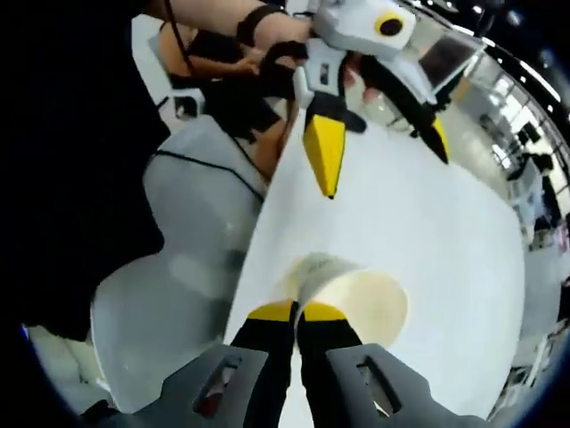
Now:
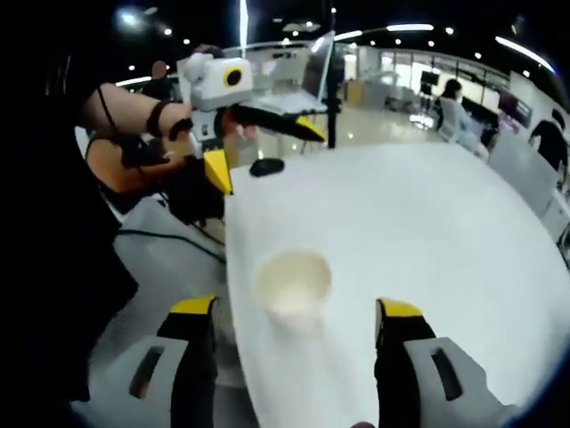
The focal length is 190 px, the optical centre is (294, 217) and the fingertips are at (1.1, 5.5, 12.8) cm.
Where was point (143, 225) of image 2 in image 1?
[191, 149]
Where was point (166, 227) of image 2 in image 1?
[216, 156]
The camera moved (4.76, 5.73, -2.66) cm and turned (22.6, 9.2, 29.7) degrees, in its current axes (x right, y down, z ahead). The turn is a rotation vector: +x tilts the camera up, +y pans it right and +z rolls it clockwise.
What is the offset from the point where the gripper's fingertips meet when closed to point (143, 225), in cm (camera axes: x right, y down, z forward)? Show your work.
In image 1: (191, 149)
Lens distortion: large, but it has little effect on this depth
With the camera's turn undone = (191, 149) rotated by (-22.6, -9.2, -29.7) degrees = (146, 294)
Disparity in y = 294 − 225 = 69 px
Pixels from centre = 294 − 217 = 77 px
Depth = (focal length × move down − pixels from centre × move ahead) / disparity = (190 × 5.73 − 77 × (-2.66)) / 69 = (1088.7 − (-204.82)) / 69 = 1293.52 / 69 = 18.7 cm
Right of the camera ≈ -19.5 cm
Down from the camera ≈ 1.0 cm
From the fingertips = (right, down, depth) − fingertips = (-19.5, 1.0, 18.7) − (1.1, 5.5, 12.8) = (-20.6, -4.5, 5.9) cm
Is that point where the fingertips would close? no
